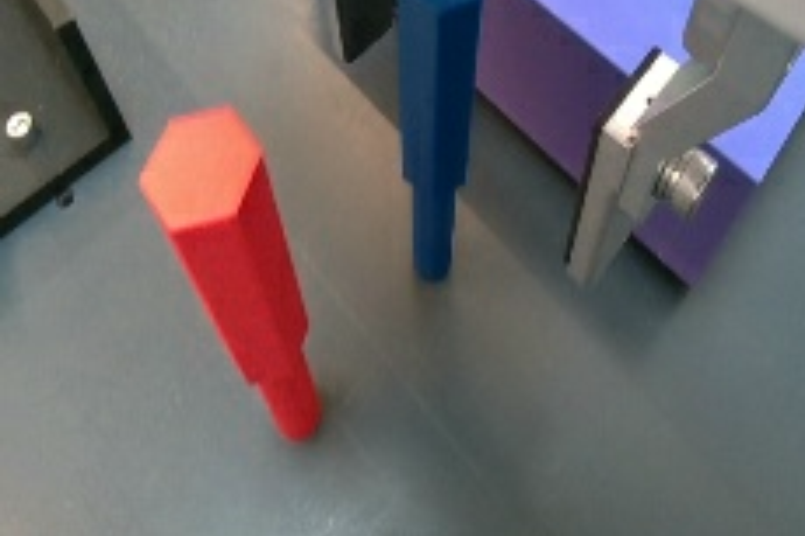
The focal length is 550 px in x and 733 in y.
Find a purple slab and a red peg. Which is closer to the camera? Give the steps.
Purple slab: at (568, 19), depth ≈ 18.9 cm
Red peg: at (208, 180), depth ≈ 10.0 cm
Compare the depths: 10.0 < 18.9
Closer to the camera: red peg
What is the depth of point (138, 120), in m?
0.235
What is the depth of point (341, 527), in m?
0.171
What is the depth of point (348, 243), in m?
0.213
